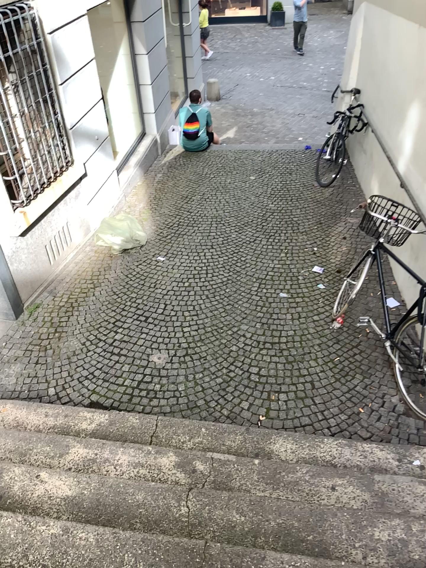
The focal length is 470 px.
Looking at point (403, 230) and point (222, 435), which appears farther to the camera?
point (403, 230)

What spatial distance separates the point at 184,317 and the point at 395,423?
1868 millimetres

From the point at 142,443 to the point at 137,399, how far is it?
0.61 m

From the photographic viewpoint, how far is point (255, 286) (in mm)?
4449

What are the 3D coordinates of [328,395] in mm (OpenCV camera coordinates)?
(821, 826, 3314)

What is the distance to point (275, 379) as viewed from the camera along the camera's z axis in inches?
136

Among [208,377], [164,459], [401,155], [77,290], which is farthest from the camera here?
[77,290]

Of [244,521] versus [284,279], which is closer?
[244,521]

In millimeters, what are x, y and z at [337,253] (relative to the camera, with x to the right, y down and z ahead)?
(1276, -255, 4789)

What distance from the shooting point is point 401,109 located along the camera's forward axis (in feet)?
13.5

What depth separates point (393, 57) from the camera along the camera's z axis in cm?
448

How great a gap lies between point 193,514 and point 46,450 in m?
0.98

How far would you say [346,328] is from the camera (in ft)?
12.7

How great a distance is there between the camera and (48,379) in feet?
11.4

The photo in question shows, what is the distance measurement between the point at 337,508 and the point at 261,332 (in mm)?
1823

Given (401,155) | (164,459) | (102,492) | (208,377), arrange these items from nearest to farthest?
(102,492) < (164,459) < (208,377) < (401,155)

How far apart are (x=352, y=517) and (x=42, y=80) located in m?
3.91

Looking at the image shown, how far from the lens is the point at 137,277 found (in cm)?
459

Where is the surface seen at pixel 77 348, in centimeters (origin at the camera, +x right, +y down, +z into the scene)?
(-108, 56, 377)

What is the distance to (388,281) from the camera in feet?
13.6

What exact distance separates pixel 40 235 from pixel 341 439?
119 inches

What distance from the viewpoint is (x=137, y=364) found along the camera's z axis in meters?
3.62

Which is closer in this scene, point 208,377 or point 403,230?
point 208,377
